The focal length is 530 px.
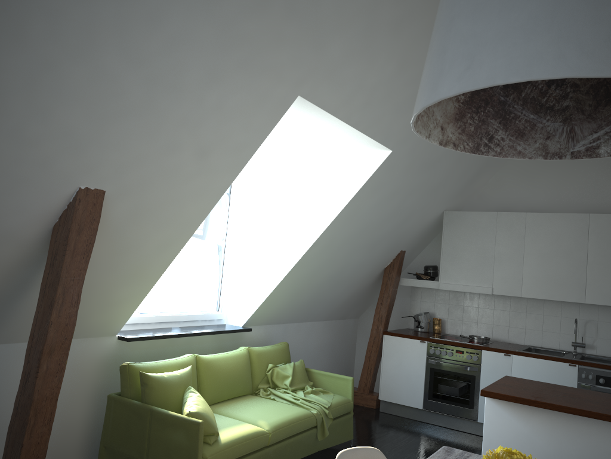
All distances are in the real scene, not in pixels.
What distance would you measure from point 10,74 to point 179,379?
2256 mm

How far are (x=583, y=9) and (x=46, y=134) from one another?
215 centimetres

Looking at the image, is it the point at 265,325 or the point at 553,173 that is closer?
the point at 265,325

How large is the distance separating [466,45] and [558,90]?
2.04ft

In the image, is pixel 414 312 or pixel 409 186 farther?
pixel 414 312

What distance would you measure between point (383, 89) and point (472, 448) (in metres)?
3.49

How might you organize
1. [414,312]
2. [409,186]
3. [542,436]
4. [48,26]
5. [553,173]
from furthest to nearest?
[414,312], [553,173], [409,186], [542,436], [48,26]

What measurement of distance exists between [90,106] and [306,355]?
14.0 feet

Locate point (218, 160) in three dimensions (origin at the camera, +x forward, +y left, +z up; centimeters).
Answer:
(316, 52, 41)

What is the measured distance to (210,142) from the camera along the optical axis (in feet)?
9.88

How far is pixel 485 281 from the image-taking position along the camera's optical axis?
19.1ft

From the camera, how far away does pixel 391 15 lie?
3.18 m

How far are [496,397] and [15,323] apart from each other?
2.88 metres

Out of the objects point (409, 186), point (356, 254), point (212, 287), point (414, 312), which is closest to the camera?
point (409, 186)

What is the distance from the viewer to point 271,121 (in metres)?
3.20

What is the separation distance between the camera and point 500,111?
1.63m

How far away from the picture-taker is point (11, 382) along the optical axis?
3194mm

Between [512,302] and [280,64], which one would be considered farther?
[512,302]

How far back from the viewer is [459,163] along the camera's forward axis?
545 centimetres

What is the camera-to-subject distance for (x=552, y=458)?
3.03 meters

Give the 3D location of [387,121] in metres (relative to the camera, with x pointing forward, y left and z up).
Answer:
(4.01, -0.62, 0.82)

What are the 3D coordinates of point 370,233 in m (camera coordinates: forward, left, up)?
(5.32, -0.65, -0.04)

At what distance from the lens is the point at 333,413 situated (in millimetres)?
4453
